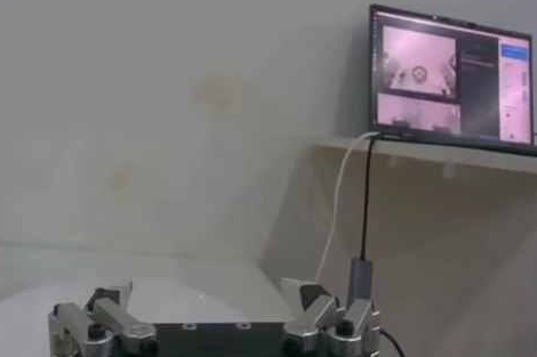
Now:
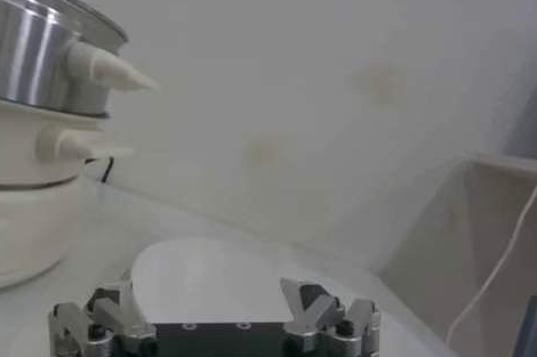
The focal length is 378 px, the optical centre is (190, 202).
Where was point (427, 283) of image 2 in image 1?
[304, 260]
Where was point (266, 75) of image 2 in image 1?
[108, 105]
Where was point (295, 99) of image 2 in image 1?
[141, 122]
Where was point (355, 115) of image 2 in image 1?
[200, 125]
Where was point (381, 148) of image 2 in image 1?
[231, 150]
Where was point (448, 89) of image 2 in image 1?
[275, 86]
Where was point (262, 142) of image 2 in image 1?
[120, 168]
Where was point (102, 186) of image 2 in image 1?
out of view
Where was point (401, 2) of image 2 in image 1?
[214, 18]
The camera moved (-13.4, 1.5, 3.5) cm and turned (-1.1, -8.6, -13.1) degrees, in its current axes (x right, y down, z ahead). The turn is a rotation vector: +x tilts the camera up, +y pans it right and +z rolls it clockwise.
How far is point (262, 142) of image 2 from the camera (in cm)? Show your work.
Match in image 1: (120, 168)
Lens distortion: small
With the camera's turn undone = (120, 168) rotated by (1.1, 8.6, 13.1) degrees = (187, 153)
Disparity in x = 187 − 262 = -75 px
Pixels from centre = 187 − 190 = -3 px
Depth = (focal length × move right − pixels from centre × move ahead) ÷ disparity = (378 × (-13.4) − (-3) × 3.5) ÷ (-75) = (-5065.2 − (-10.5)) ÷ (-75) = -5054.7 ÷ (-75) = 67.4 cm
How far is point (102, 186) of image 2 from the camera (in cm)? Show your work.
Match in image 1: out of view, so can't triangulate
Estimated depth ≈ 66.4 cm
